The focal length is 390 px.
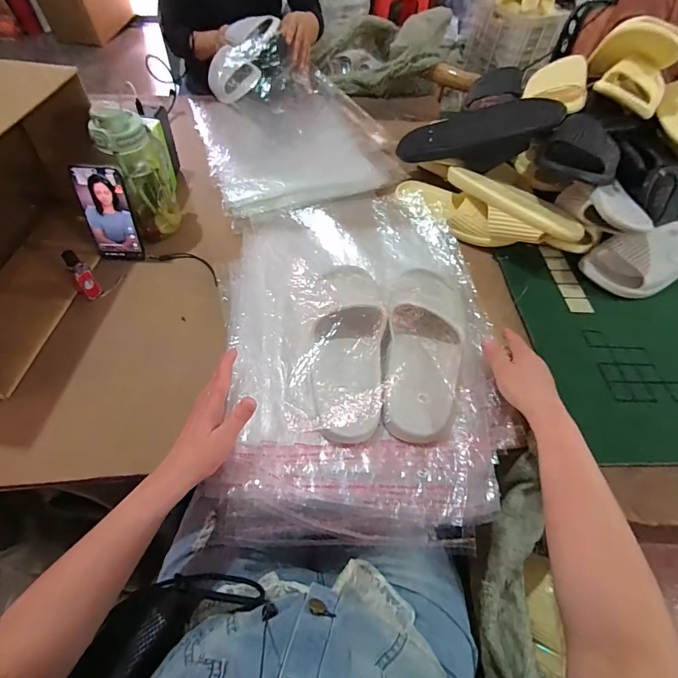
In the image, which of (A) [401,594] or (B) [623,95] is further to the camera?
(B) [623,95]

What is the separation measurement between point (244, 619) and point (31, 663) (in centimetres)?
17.2

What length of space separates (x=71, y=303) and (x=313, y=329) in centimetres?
39.1

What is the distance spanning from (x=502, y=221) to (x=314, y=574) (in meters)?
0.598

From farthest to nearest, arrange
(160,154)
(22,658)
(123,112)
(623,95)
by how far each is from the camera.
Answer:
(623,95), (160,154), (123,112), (22,658)

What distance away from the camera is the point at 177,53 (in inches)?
43.52

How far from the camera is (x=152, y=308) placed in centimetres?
58.2

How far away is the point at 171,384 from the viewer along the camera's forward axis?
1.862 feet

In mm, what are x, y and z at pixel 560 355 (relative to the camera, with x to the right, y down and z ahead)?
(330, 21, 615)

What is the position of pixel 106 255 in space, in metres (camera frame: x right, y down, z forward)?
(-0.393, -0.143, 0.628)

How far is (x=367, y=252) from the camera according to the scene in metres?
0.654

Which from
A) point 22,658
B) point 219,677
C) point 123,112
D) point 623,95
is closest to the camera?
point 219,677

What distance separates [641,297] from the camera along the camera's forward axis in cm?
66.8

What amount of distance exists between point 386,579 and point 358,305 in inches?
13.62

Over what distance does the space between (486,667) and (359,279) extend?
57.7 cm

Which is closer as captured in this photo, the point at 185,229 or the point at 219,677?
the point at 219,677

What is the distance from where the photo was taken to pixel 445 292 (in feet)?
1.910

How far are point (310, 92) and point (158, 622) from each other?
39.01 inches

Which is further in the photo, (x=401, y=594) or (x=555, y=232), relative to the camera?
(x=555, y=232)

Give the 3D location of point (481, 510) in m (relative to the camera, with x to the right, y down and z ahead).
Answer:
(0.152, 0.183, 0.447)

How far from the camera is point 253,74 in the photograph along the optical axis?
33.12 inches

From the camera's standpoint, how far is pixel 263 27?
84.7 centimetres

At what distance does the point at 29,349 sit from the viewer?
20.79 inches
